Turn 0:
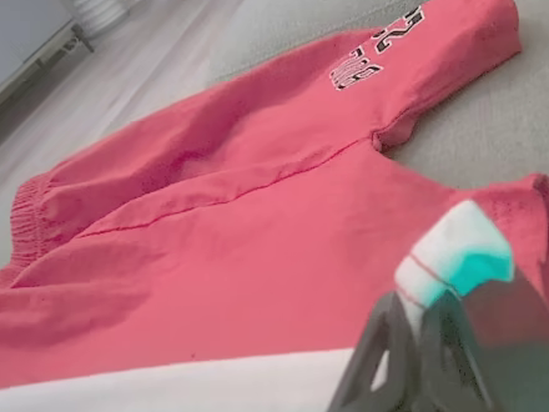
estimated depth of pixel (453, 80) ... 11.4 inches
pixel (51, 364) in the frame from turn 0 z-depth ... 10.8 inches
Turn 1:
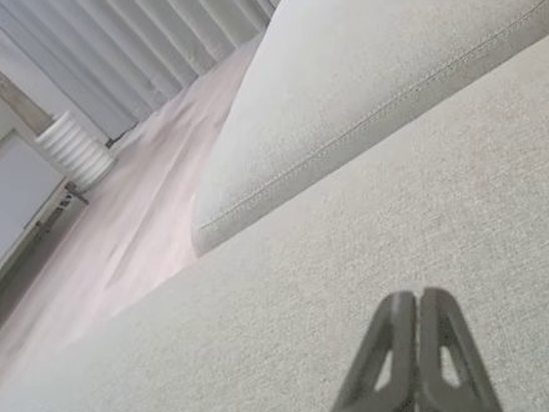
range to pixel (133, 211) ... 104.7 inches
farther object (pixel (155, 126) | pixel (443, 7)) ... pixel (155, 126)
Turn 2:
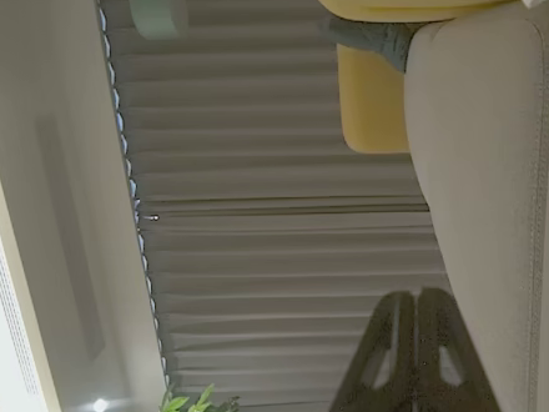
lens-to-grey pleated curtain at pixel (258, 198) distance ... 162.7 inches
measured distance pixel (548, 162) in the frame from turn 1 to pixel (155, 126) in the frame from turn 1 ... 145.5 inches
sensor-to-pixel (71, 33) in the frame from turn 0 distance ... 130.9 inches
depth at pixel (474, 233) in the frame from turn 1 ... 11.1 inches
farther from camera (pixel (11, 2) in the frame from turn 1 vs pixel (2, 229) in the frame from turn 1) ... pixel (11, 2) in the frame from turn 1
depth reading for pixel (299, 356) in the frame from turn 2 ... 172.0 inches
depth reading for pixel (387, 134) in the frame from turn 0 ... 11.2 inches
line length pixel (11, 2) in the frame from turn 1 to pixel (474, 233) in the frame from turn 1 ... 172.6 inches
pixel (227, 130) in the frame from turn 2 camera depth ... 159.8 inches
